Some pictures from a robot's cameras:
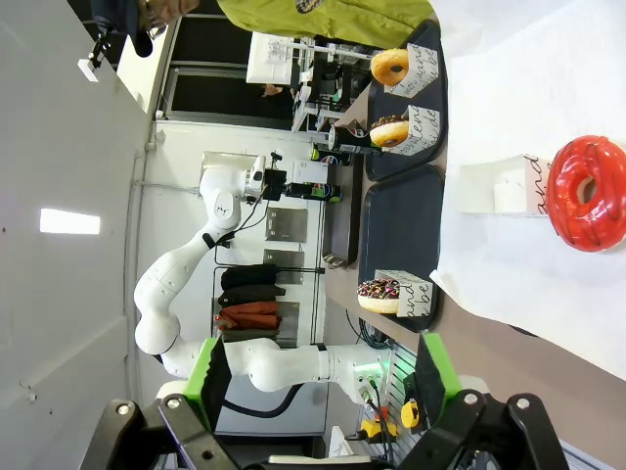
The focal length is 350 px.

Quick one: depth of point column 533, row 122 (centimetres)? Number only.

29.1

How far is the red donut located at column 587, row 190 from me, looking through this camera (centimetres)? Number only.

22.2

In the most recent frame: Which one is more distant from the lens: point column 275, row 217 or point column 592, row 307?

point column 275, row 217

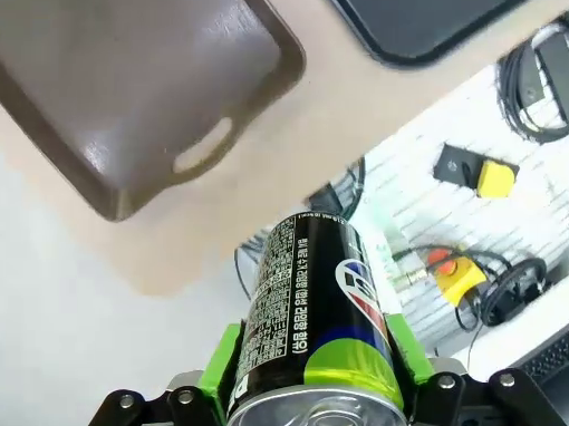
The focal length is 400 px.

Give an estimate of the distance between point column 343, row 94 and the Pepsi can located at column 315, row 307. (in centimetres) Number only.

32.3

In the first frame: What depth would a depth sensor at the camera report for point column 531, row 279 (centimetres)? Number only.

29.6

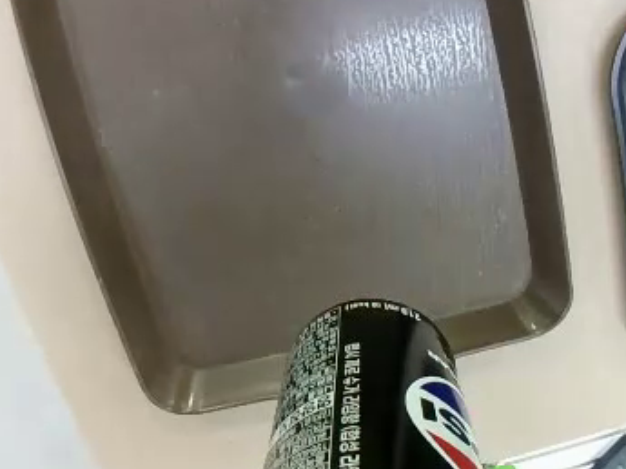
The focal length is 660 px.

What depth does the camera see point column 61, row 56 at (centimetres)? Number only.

37.4

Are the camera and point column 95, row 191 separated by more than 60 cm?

No

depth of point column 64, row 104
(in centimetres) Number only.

37.6

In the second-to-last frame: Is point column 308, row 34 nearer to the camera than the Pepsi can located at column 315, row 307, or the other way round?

Pepsi can located at column 315, row 307

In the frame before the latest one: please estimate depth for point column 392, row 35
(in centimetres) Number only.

36.9

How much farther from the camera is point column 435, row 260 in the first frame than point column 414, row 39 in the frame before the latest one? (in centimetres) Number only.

13.4

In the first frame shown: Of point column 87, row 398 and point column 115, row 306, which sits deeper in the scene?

point column 115, row 306

